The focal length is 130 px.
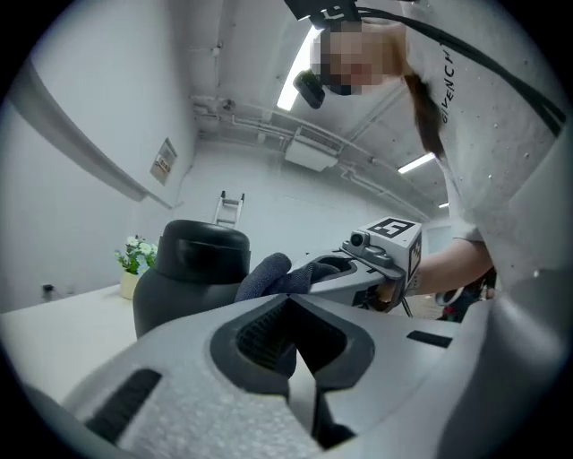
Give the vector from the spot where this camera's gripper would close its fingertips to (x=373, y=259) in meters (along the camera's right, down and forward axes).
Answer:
(0.102, -0.017, 0.040)

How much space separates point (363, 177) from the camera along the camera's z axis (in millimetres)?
2941

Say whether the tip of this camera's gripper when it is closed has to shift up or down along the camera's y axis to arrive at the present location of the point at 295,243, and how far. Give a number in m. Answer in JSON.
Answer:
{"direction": "down", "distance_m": 0.182}

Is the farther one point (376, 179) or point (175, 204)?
point (376, 179)

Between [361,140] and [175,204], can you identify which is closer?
[175,204]

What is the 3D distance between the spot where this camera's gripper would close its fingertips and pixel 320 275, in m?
0.039

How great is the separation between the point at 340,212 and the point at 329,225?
47.7cm

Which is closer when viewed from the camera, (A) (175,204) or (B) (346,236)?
(A) (175,204)

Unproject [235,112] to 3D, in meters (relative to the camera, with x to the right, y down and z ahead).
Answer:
(-0.902, -2.089, 1.849)

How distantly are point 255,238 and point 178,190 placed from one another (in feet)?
5.223

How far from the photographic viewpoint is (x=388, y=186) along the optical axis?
3.257 m

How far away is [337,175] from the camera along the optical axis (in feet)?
10.320

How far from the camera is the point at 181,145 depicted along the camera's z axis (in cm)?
160.8

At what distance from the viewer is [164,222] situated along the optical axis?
1.660 metres

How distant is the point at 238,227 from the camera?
7.167 feet

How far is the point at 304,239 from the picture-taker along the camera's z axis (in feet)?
8.375

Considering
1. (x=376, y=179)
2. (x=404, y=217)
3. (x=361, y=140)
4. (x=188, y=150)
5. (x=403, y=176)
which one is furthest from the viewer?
(x=404, y=217)

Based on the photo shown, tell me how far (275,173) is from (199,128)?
1.766 meters

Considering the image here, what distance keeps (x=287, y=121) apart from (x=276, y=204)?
5.352 feet

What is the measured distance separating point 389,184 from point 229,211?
422.0cm

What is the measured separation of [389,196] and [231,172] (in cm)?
418.9

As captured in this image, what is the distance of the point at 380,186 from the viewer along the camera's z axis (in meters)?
2.896

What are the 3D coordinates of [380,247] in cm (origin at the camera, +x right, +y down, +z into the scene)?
(12.5, 2.3, 15.8)

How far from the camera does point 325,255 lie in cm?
18.3

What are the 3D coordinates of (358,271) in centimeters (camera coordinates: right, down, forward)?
(8.2, 4.6, 13.9)

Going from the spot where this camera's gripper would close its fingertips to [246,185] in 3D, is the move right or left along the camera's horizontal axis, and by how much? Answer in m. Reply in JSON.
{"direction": "left", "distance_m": 0.734}

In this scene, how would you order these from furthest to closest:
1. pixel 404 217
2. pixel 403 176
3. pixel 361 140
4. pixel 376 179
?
pixel 404 217
pixel 376 179
pixel 403 176
pixel 361 140
